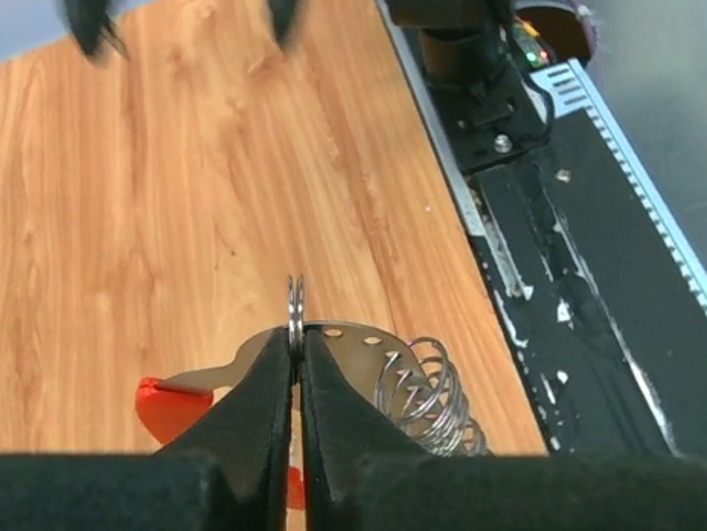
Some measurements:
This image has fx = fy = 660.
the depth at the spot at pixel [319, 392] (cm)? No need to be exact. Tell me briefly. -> About 11 cm.
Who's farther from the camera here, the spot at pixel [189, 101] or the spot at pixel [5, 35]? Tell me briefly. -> The spot at pixel [5, 35] is further away.
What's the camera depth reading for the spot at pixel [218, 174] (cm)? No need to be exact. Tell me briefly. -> Maybe 57 cm.
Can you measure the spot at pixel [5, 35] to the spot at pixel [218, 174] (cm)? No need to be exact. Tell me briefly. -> Approximately 40 cm.
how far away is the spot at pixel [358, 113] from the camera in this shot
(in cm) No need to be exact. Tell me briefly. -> Roughly 56 cm.
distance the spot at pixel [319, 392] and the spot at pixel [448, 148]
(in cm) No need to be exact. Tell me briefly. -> About 44 cm.
